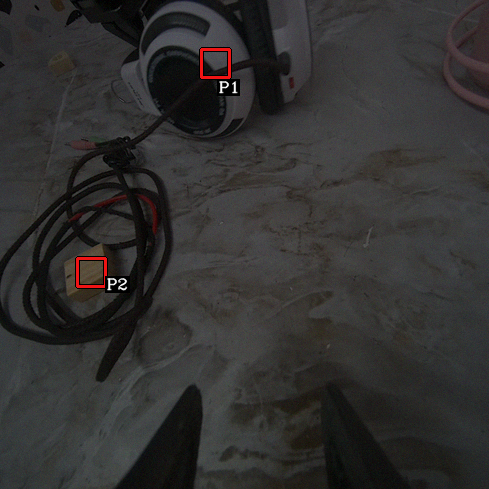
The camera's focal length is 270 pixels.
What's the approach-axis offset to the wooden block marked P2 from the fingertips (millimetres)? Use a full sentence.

The approach depth from the fingertips to the wooden block marked P2 is about 109 mm.

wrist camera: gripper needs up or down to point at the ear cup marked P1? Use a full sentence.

In image space, the end effector points at the ear cup marked P1 after moving up.

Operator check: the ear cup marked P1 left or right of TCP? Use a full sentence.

In the photo, the ear cup marked P1 is found to the left of the gripper.

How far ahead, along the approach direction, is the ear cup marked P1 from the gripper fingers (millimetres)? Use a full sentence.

In the gripper's forward direction, the gap from the tips to the ear cup marked P1 measures 176 mm.

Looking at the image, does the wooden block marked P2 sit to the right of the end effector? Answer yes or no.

no

